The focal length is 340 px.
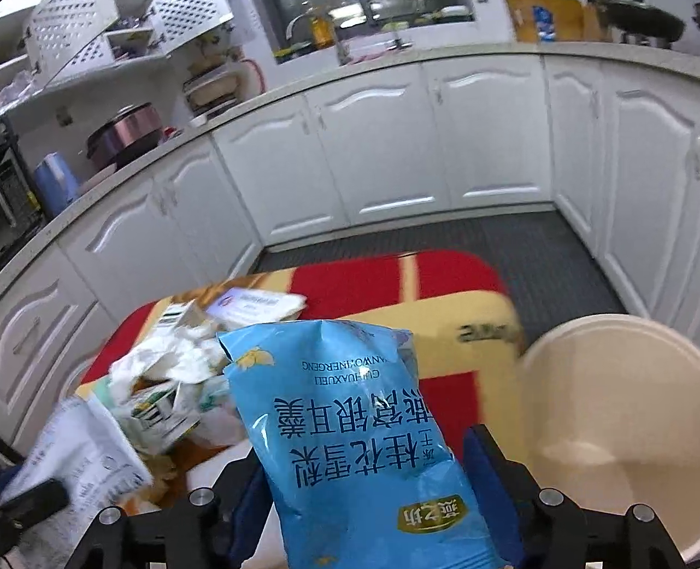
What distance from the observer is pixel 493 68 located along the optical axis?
3.221 ft

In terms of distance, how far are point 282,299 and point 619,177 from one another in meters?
0.89

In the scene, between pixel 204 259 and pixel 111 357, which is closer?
pixel 111 357

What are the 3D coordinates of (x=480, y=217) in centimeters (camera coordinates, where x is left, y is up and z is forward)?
(-56.1, 31.0, 138.5)

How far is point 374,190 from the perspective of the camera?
140.7cm

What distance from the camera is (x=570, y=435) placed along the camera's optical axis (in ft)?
1.23

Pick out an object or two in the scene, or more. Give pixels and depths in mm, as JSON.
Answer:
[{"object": "floor", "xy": [541, 262], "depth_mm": 1043}, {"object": "cream bin", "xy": [628, 438], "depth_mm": 307}, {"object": "blue snack packet", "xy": [350, 448], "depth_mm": 89}]

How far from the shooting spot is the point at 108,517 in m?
0.05

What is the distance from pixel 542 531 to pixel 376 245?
1.40 meters

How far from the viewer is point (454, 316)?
0.853 ft

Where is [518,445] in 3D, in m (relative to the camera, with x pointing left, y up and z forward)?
(-0.101, -0.093, 0.166)

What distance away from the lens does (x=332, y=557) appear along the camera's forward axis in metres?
0.07

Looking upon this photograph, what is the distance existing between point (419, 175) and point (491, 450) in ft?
4.47

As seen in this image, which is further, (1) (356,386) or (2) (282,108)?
(2) (282,108)

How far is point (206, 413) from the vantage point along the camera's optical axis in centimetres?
22.3

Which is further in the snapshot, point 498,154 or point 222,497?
point 498,154

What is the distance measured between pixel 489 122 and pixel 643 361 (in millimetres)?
1139

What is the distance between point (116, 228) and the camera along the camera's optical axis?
821 mm
